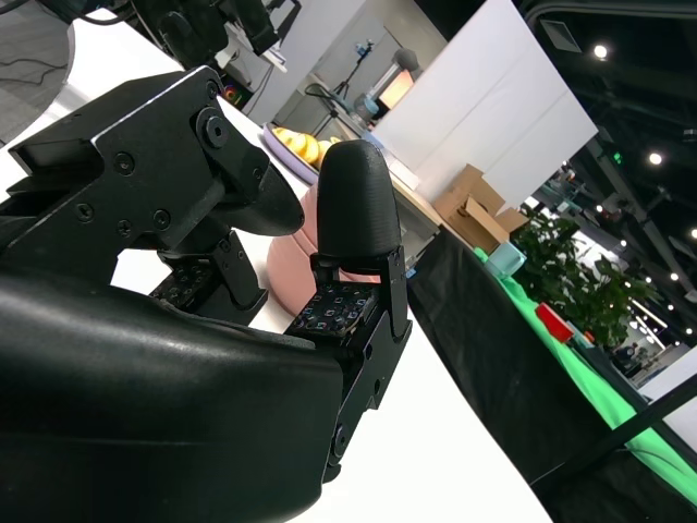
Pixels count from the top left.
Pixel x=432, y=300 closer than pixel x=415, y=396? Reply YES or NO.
NO
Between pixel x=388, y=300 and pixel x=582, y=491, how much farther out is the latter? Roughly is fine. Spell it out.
sixty-three centimetres
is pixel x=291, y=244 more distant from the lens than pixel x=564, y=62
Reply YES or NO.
NO
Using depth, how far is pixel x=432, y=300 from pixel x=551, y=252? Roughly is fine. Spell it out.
three hundred five centimetres
